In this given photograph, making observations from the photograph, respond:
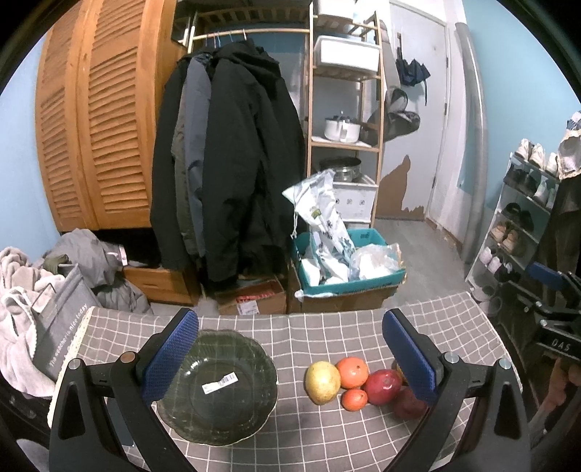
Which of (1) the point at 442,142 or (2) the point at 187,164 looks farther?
(1) the point at 442,142

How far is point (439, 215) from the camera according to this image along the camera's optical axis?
65.43 inches

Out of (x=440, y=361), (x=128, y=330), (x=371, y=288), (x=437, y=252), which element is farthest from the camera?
(x=437, y=252)

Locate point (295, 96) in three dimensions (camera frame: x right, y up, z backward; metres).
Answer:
(0.033, 0.713, -0.898)

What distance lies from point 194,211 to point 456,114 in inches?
78.51

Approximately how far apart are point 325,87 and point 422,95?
103.7cm

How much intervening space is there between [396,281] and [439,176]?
4.928 ft

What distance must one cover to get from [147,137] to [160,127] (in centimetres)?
6.7

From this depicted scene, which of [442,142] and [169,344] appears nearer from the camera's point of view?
[169,344]

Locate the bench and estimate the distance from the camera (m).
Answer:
[327,334], 0.464 m

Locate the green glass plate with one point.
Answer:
[218, 392]

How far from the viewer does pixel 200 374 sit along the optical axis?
0.376m

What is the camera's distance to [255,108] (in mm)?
552

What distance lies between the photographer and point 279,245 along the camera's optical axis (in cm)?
73.5

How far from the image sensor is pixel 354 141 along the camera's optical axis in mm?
811

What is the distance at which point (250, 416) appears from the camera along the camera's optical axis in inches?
12.18

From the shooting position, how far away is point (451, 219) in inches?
60.66

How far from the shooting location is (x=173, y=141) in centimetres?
52.3

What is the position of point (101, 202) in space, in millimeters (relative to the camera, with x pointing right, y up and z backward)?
(-741, 167, -638)
